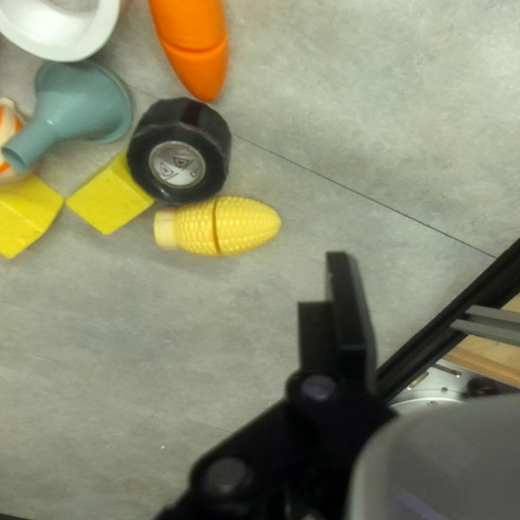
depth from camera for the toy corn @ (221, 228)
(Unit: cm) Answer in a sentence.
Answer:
The toy corn @ (221, 228) appears at a camera distance of 36.7 cm.
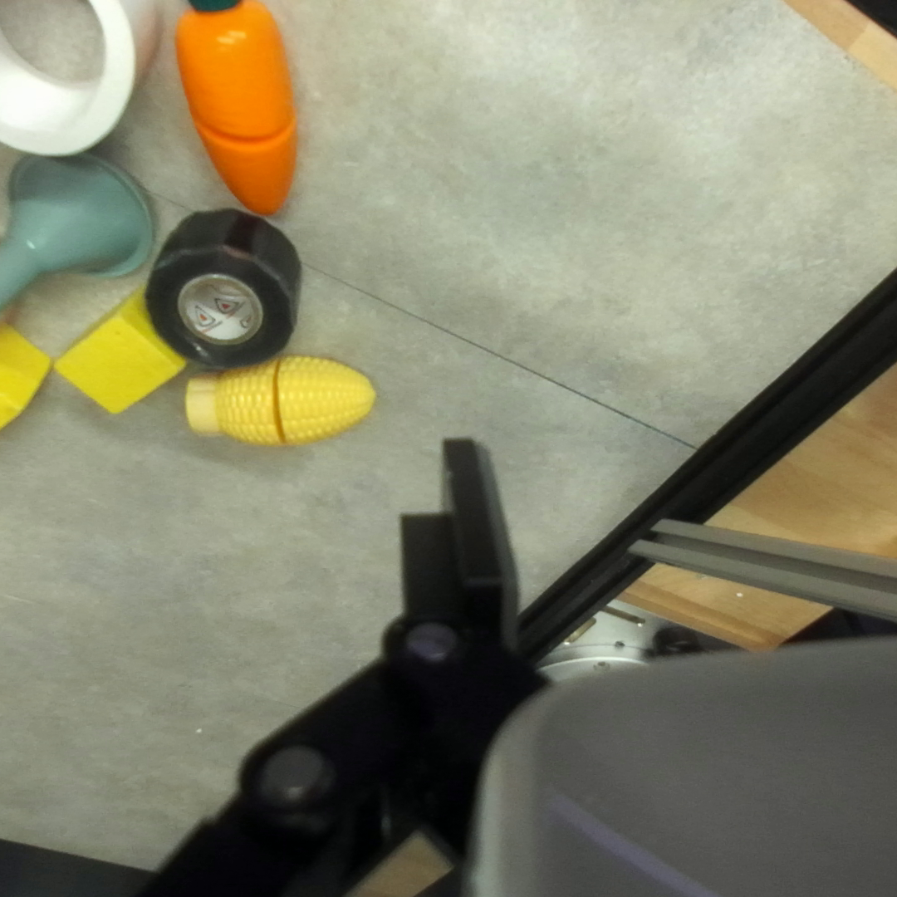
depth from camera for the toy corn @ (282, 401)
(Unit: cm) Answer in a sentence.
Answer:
The toy corn @ (282, 401) appears at a camera distance of 36.2 cm.
